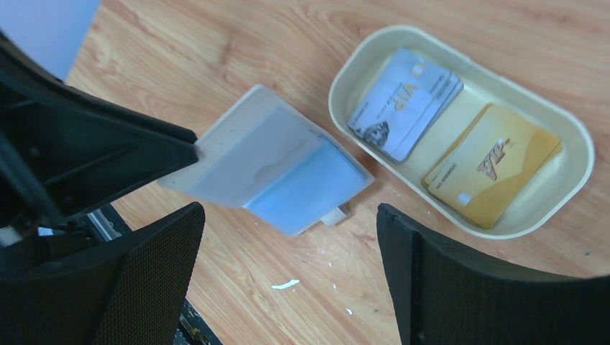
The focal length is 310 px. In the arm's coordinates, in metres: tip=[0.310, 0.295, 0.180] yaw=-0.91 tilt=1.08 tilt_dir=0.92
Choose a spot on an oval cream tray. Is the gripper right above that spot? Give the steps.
Oval cream tray: at (569, 136)
Where the gripper would land: (369, 215)
Gap right in the picture: about 0.150 m
Gap up in the picture: about 0.054 m
Picture right, in the arm's axes = (cos(yaw), sin(yaw)) = (cos(-0.91), sin(-0.91)) = (0.614, -0.790)
Picture up, in the arm's axes = (-sin(yaw), cos(yaw)) = (0.790, 0.614)
Move = gap right * picture right + gap up * picture up = 0.150 * (0.614, -0.790) + 0.054 * (0.790, 0.614) = (0.135, -0.085) m
New position = tip + move = (0.310, 0.295) + (0.135, -0.085) = (0.445, 0.210) m
Distance to move = sqrt(0.135^2 + (-0.085)^2) = 0.160 m
Lined up (within 0.02 m)? 0.160 >= 0.02, so no
